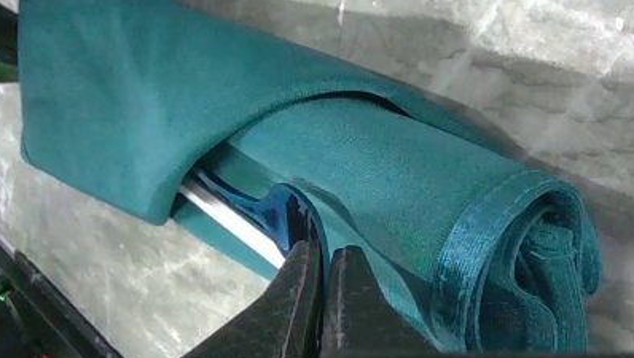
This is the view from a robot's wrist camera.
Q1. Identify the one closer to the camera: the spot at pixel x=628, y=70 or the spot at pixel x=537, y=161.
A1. The spot at pixel x=628, y=70.

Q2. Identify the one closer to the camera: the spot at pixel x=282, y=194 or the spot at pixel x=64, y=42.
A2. The spot at pixel x=282, y=194.

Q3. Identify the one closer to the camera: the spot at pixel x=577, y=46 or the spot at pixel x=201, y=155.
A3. The spot at pixel x=577, y=46.

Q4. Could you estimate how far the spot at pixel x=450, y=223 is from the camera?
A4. 142 mm.

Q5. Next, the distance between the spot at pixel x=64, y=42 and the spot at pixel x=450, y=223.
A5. 183 mm.

